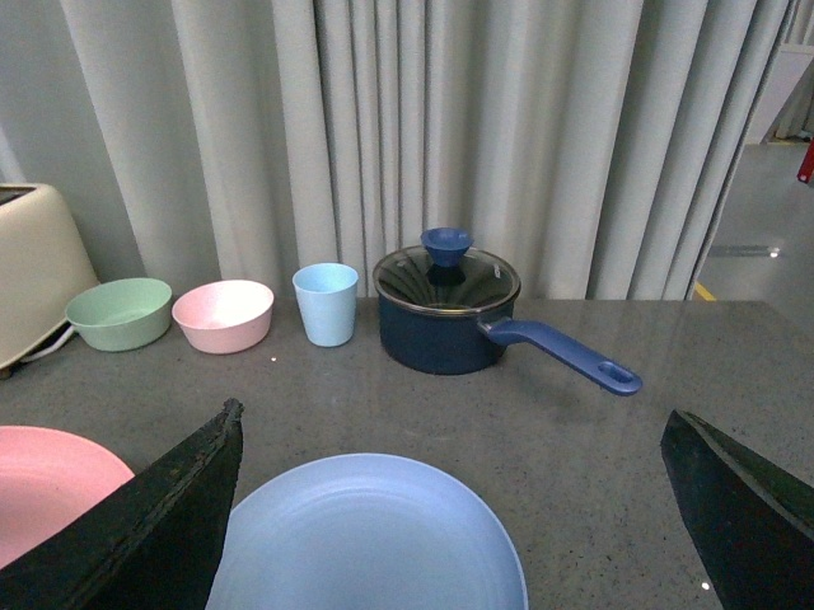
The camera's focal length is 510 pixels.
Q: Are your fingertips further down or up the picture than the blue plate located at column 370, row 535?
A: up
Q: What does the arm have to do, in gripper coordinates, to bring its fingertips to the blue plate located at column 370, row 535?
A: left: 3.7 cm, down: 27.5 cm, forward: 17.4 cm
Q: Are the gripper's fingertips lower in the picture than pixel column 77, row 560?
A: no
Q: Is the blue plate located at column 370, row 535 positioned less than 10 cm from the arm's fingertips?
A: no
